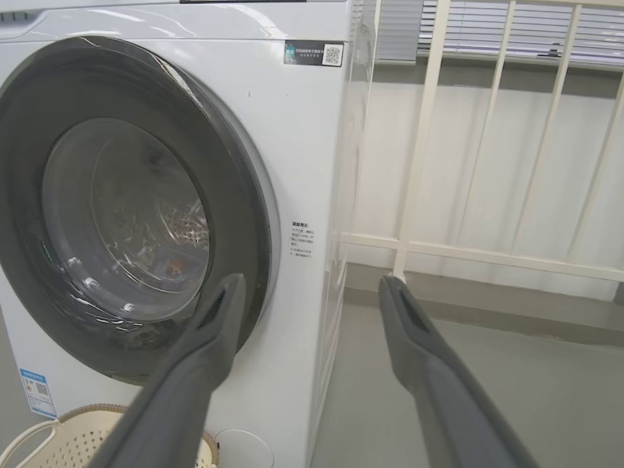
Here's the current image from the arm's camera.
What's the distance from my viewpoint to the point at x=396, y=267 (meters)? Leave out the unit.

1.113

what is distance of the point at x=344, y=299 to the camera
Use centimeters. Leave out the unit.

110.1

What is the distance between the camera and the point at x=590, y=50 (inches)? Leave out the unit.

37.1

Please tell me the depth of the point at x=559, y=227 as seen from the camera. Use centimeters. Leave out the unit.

112.1

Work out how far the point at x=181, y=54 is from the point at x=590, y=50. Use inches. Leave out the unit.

44.9

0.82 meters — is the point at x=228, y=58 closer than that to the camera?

Yes

